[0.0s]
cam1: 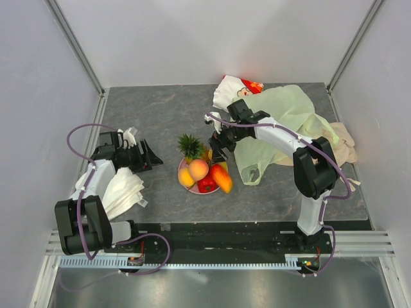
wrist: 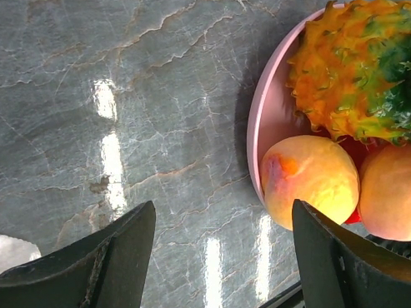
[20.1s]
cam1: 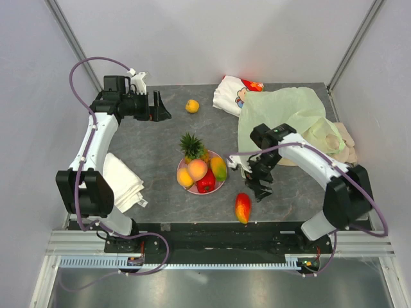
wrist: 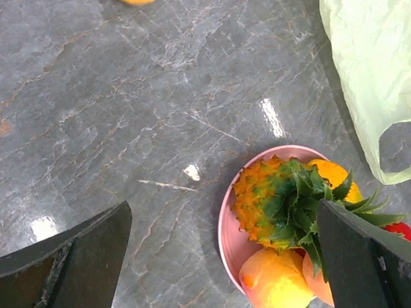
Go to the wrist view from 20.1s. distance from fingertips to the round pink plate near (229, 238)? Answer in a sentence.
The round pink plate near (229, 238) sits 244 millimeters from the gripper's fingertips.
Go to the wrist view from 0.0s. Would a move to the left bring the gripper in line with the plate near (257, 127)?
no
